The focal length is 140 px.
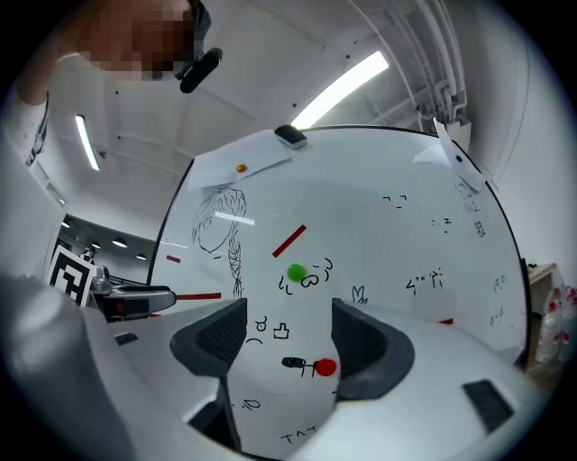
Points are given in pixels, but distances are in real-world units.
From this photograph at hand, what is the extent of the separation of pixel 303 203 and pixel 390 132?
1.478 ft

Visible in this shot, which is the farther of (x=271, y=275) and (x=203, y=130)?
(x=203, y=130)

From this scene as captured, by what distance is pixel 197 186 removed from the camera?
319 millimetres

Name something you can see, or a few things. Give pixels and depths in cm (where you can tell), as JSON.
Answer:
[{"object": "green magnet", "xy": [295, 272], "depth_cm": 21.8}, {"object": "red magnet", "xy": [325, 366]}]

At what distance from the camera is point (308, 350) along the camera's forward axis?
0.541 ft

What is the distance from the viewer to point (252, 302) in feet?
0.690

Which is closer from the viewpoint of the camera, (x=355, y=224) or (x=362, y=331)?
(x=362, y=331)

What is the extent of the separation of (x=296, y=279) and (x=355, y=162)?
1.032ft

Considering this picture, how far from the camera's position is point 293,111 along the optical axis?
5.748ft

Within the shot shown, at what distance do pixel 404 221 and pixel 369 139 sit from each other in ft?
0.993

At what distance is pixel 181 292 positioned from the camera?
0.779 ft

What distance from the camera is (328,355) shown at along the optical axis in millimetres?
157

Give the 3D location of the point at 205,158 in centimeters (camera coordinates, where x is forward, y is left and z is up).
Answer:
(40.0, 29.2, 25.9)

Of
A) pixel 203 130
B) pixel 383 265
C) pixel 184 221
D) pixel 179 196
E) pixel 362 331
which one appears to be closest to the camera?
pixel 362 331

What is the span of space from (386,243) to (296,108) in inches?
97.40

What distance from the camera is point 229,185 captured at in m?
0.345

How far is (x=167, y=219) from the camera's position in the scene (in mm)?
346

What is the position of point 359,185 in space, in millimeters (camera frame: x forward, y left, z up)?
(274, -157, 104)
